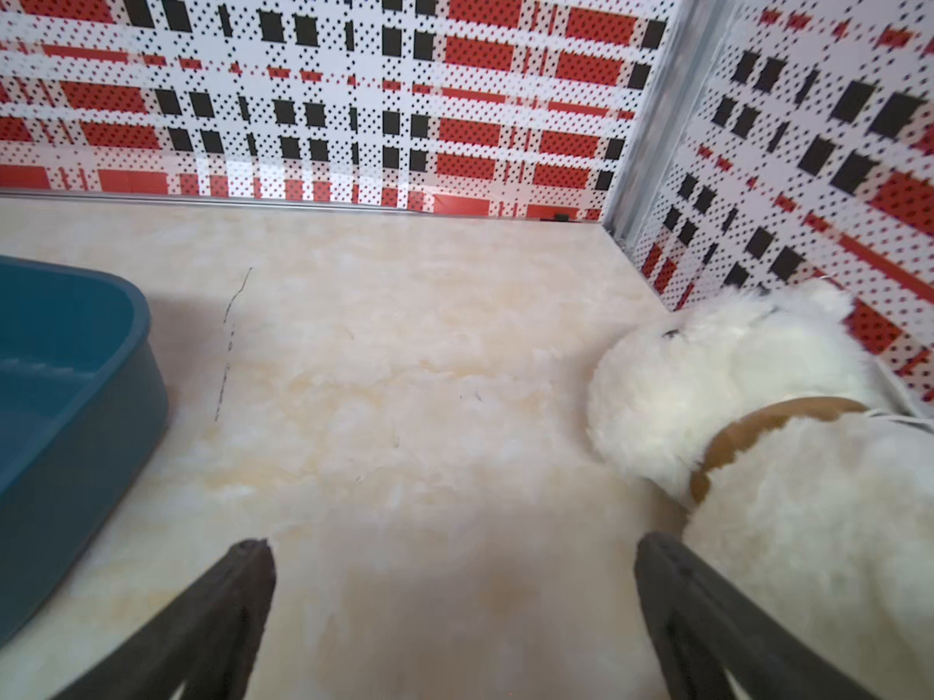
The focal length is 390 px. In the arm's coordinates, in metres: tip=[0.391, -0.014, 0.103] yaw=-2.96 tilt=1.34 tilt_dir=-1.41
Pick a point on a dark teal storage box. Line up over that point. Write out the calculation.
Dark teal storage box: at (28, 395)
Spot straight below the gripper: (431, 677)
Gap right in the picture ≈ -0.229 m
Gap up in the picture ≈ 0.106 m
Picture right, in the arm's axes = (cos(yaw), sin(yaw)) = (cos(-2.96), sin(-2.96)) = (-0.984, -0.181)
Picture up, in the arm's axes = (-sin(yaw), cos(yaw)) = (0.181, -0.984)
Move = gap right * picture right + gap up * picture up = -0.229 * (-0.984, -0.181) + 0.106 * (0.181, -0.984) = (0.245, -0.063) m
Target = tip + move = (0.391, -0.014) + (0.245, -0.063) = (0.636, -0.077) m
Distance to move = sqrt(0.245^2 + (-0.063)^2) = 0.253 m
Already lined up (within 0.02 m)? 0.253 >= 0.02, so no
